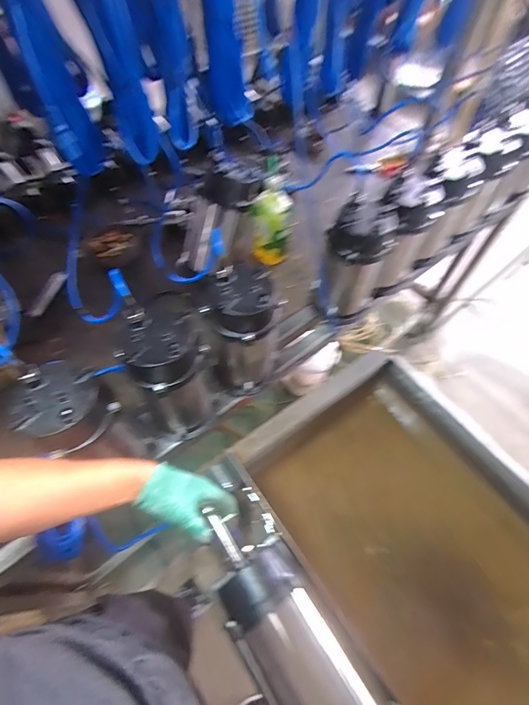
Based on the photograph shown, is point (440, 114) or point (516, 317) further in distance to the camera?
point (516, 317)

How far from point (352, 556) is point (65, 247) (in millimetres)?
1071

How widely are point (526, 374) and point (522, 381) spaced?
3.9 cm

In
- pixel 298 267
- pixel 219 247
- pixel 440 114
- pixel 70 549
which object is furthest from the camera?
pixel 440 114

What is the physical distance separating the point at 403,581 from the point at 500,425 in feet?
3.593

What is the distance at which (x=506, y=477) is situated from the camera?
0.689m

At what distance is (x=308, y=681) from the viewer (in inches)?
17.01

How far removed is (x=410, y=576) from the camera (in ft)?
2.382

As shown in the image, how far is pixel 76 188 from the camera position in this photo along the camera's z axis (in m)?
0.987

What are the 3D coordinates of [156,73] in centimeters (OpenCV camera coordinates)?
(-22.8, -58.9, 74.4)

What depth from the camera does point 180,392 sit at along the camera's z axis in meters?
0.725

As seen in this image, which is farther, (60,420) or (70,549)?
(70,549)

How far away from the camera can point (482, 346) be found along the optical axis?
67.53 inches

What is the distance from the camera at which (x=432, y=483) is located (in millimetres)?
750

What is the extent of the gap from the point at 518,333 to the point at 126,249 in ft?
5.610

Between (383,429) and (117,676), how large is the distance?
0.640m

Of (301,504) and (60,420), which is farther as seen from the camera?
(301,504)

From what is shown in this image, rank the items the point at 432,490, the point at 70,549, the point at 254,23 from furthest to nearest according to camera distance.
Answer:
1. the point at 432,490
2. the point at 254,23
3. the point at 70,549

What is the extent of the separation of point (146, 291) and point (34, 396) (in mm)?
455

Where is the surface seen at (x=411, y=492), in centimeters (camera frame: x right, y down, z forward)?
(31.7, 30.3, 76.2)

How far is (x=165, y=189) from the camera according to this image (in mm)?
1092

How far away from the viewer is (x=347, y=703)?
16.36 inches

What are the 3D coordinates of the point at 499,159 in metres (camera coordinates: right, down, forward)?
(0.538, -0.443, 0.809)
